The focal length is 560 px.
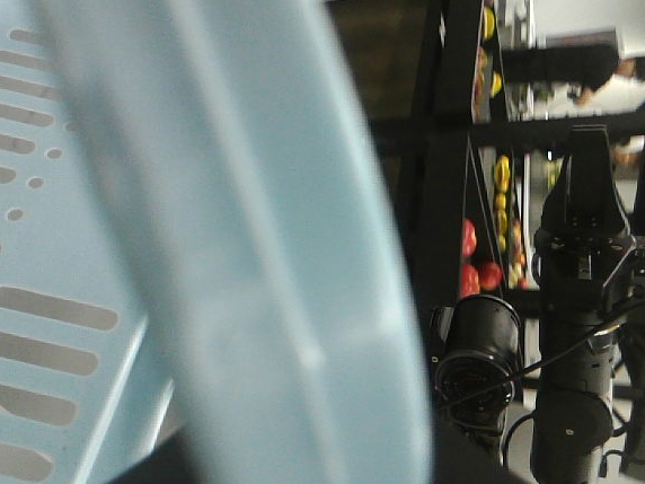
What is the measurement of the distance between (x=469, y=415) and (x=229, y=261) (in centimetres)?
43.6

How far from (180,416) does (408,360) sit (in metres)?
0.177

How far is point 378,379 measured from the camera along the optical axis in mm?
66

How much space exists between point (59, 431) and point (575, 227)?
1.078 feet

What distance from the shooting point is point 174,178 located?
0.065 meters

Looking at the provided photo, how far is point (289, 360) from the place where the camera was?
0.075 m

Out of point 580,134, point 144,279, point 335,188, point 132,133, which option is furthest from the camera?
point 580,134

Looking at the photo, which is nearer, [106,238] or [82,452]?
[82,452]

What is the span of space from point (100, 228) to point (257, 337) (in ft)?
0.645

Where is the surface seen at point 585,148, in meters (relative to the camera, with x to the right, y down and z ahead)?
(0.174, -0.062, 0.372)

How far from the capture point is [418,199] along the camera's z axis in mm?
1475

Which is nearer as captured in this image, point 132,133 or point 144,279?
point 132,133

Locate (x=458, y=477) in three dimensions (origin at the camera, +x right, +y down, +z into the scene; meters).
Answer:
(0.017, 0.029, 0.071)

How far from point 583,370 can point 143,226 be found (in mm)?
329

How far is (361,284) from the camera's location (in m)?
0.066

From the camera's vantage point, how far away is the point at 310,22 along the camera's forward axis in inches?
2.39

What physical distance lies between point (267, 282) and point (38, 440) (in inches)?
6.58

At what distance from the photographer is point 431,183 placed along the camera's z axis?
145.5 centimetres

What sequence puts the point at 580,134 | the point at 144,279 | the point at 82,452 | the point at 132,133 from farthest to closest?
1. the point at 580,134
2. the point at 144,279
3. the point at 82,452
4. the point at 132,133

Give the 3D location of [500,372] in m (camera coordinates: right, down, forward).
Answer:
(0.142, 0.104, 0.456)

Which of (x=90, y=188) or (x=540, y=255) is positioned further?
(x=540, y=255)

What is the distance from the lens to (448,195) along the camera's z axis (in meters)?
1.417

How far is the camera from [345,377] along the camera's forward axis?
0.229 feet
